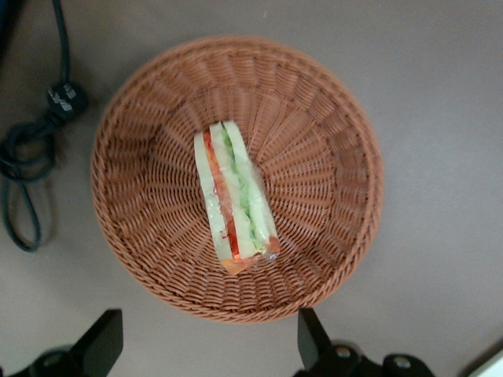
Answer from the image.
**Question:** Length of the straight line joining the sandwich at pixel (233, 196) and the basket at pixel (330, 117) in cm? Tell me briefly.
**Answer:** I'd say 12.7cm.

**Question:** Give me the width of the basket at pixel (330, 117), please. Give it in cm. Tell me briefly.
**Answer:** Close to 29.1cm.

